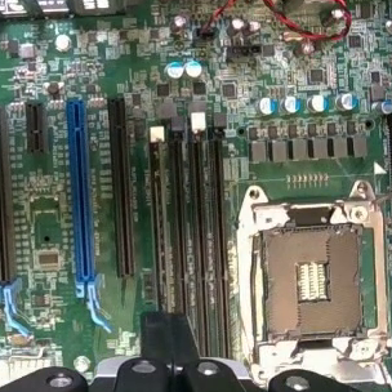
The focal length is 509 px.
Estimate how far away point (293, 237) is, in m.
0.259
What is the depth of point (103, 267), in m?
0.260
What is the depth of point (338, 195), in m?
0.261
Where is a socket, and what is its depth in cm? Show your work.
Location: (311, 277)
Opposite edges: (310, 227), (310, 339)
Size in pixels = 339 - 227 = 112 px
Actual size ≈ 5.8 cm
Depth = focal length · actual size / size in pixels = 509 · 5.8 / 112 = 26.4 cm
